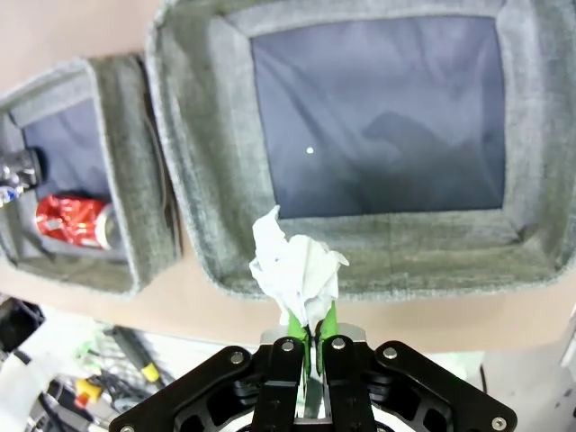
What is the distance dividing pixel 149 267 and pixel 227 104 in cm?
16.0

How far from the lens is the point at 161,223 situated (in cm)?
29.7

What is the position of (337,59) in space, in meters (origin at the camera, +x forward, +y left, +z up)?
(0.232, -0.040, 0.126)

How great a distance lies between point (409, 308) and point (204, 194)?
0.228 meters

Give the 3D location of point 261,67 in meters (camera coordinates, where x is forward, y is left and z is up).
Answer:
(0.246, 0.020, 0.125)

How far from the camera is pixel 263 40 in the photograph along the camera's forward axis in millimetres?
236

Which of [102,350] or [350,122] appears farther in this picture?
[102,350]

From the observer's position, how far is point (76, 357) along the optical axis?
646mm

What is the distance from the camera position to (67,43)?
0.279 m

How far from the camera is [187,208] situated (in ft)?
0.722

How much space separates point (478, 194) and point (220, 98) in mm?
229

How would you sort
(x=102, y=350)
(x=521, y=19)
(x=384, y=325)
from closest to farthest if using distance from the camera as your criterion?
(x=521, y=19) < (x=384, y=325) < (x=102, y=350)

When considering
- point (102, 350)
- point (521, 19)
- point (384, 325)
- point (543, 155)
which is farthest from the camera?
point (102, 350)

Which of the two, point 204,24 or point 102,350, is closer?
point 204,24

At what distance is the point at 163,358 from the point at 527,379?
1610 millimetres

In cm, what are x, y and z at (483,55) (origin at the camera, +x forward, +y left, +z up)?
(20.0, -15.4, 13.0)

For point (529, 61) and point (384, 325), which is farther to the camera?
point (384, 325)

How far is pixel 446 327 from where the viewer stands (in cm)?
31.2

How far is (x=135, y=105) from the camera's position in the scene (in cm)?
25.0

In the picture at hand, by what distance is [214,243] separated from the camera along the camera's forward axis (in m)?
0.245

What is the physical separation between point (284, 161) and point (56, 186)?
0.307m

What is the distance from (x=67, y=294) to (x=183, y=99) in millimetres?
422

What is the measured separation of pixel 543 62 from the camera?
0.576 feet
